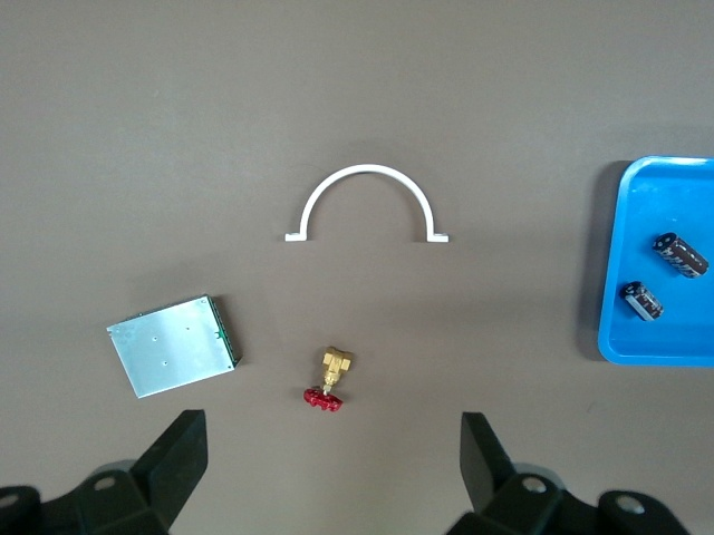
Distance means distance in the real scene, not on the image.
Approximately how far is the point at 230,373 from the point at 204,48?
0.404 metres

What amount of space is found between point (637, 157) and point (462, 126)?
228 millimetres

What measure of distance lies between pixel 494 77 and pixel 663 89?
0.211m

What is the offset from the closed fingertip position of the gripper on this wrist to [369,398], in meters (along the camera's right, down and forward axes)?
(0.023, 0.109, 0.421)

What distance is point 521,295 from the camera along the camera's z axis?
56.7 cm

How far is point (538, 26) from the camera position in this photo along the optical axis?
510 mm

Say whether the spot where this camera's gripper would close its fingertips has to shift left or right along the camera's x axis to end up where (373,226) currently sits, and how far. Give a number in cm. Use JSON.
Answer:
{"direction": "right", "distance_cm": 2.6}

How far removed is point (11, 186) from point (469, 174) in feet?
1.837

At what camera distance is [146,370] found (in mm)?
530

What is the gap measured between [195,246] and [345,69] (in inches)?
11.16

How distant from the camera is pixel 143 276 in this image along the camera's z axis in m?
0.546

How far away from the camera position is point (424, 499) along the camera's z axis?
0.615m

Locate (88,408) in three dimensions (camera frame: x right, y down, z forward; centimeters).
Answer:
(-36.4, 18.3, 57.4)

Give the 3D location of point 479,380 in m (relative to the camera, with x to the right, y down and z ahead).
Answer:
(0.161, 0.147, 0.586)

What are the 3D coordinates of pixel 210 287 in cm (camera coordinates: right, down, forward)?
(-19.2, 1.9, 55.2)

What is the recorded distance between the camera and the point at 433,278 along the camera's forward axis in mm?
559

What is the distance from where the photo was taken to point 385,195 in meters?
0.539

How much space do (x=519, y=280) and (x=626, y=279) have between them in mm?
144

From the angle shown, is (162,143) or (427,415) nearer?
(162,143)

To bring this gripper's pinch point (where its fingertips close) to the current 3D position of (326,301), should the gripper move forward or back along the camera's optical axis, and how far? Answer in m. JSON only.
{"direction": "forward", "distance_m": 0.396}

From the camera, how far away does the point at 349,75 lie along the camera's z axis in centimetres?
51.3

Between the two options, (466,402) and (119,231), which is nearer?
(119,231)

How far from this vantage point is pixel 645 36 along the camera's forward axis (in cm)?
51.6

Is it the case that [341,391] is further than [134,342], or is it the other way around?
[341,391]

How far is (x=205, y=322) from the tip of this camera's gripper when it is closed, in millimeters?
399
